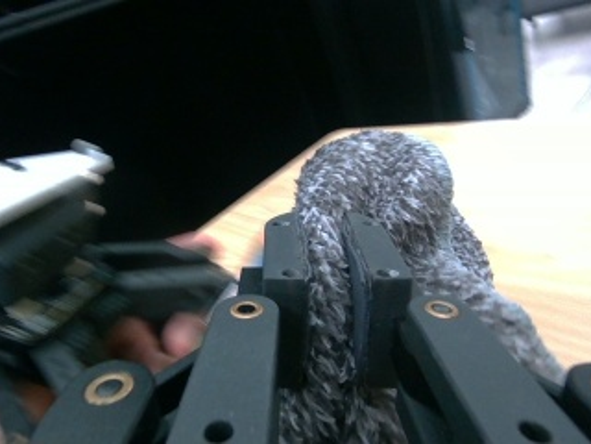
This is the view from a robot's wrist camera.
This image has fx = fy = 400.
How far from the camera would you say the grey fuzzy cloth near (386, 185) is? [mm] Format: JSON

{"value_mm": 140}

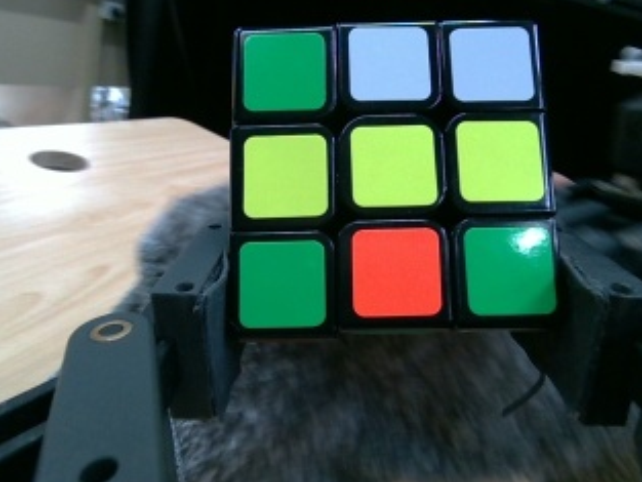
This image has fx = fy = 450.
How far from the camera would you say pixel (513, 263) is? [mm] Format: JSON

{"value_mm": 73}

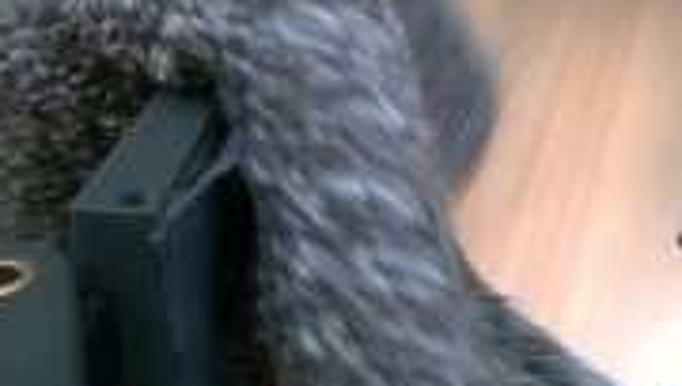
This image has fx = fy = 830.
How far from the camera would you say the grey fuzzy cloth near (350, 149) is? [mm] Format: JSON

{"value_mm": 80}

